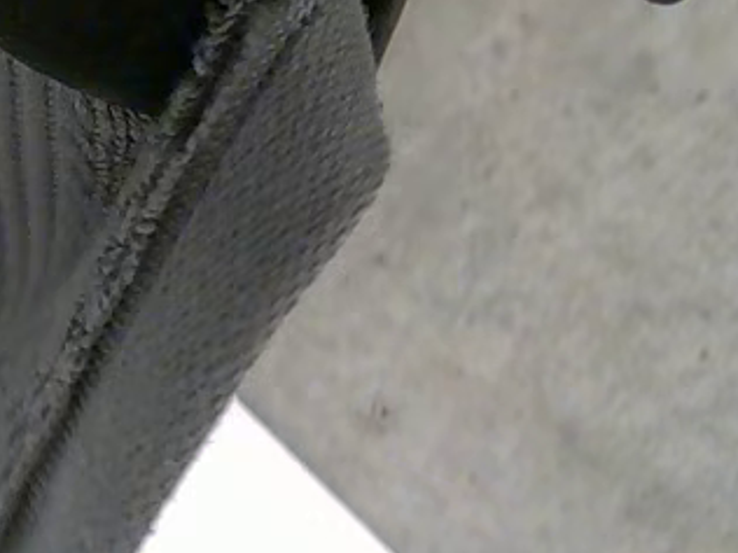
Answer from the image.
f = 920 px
In camera coordinates, the spot at (568, 178) has a depth of 68.0 centimeters.
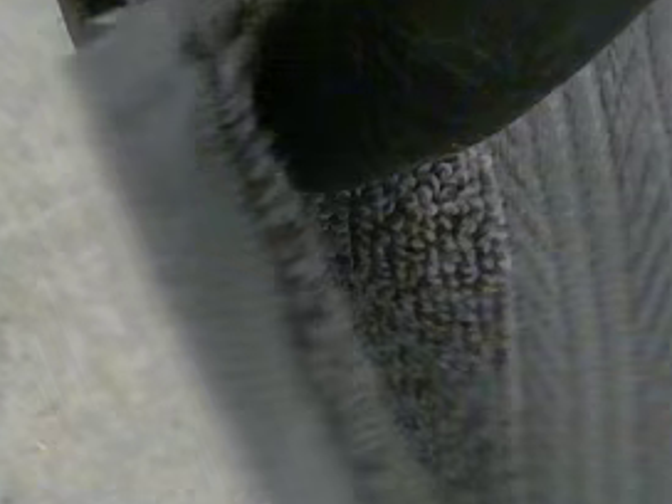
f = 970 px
In camera coordinates, the spot at (151, 468) has a depth of 69.2 centimeters.
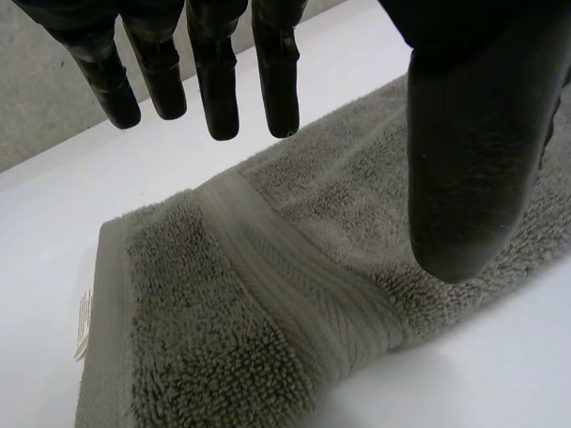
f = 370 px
In camera coordinates, the spot at (431, 415) has a depth of 16.9 centimeters.
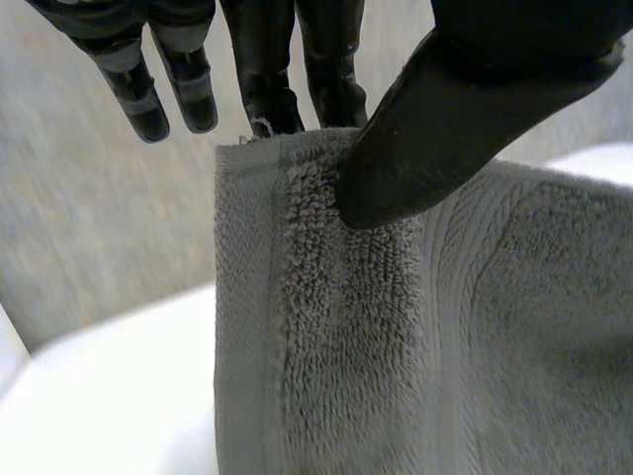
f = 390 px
In camera coordinates, the spot at (22, 290) has a depth of 57.0 centimeters.
